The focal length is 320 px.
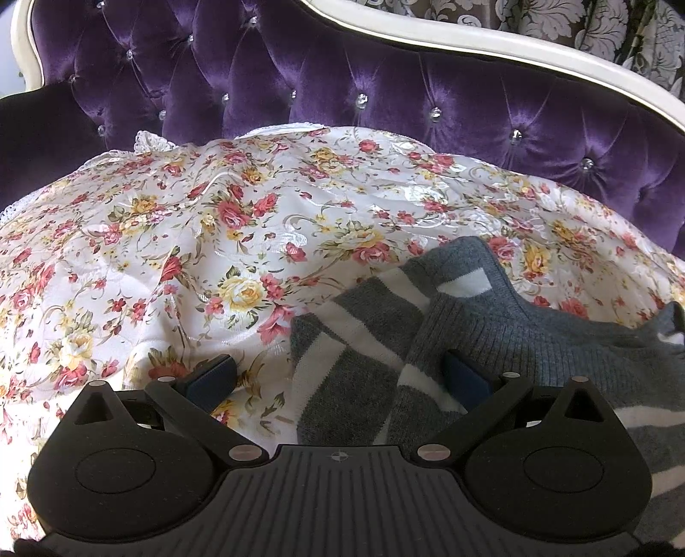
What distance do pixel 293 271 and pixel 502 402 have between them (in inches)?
5.54

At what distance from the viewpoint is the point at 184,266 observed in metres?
0.17

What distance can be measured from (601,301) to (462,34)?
0.33 metres

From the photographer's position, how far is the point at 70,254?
18.4cm

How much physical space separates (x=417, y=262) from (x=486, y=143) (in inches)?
9.29

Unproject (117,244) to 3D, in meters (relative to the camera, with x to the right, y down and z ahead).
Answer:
(-0.171, -0.032, 0.203)

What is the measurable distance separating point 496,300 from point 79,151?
0.55 metres

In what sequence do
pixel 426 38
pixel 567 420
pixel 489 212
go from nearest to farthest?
pixel 567 420 → pixel 489 212 → pixel 426 38

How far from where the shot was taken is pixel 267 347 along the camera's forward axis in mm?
147

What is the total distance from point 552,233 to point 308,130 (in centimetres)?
29.8

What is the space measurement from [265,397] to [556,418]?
0.11 metres

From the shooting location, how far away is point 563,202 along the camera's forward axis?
0.28 metres

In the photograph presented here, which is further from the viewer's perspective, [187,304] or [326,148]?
[326,148]

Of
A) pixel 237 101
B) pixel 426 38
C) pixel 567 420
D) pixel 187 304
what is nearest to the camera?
pixel 567 420

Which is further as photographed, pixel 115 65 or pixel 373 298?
pixel 115 65

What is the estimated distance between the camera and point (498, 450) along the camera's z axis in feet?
0.19

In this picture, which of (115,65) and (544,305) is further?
(115,65)

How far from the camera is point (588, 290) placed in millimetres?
185

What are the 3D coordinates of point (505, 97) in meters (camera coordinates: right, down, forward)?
(0.187, -0.210, 0.274)

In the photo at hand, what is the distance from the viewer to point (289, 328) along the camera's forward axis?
15.5cm

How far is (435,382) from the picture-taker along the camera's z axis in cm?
11.9

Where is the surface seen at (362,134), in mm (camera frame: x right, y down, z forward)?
(28, -173, 336)

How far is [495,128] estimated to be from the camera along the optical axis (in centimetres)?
29.8
